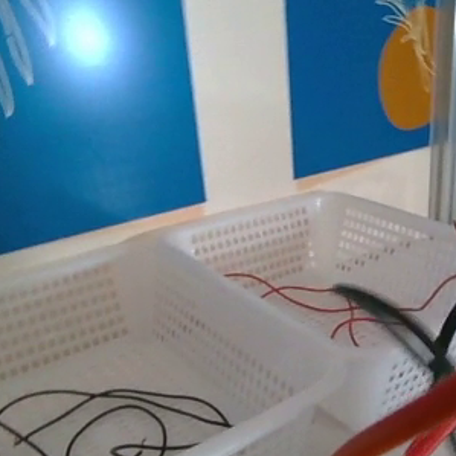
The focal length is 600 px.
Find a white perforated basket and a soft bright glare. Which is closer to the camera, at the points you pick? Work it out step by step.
White perforated basket: at (119, 317), depth ~ 63.4 cm
Soft bright glare: at (86, 32), depth ~ 54.7 cm
Comparison: 54.7 < 63.4
Answer: soft bright glare
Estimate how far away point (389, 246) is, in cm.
70.3
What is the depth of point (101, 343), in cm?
62.5
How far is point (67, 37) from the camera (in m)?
0.538
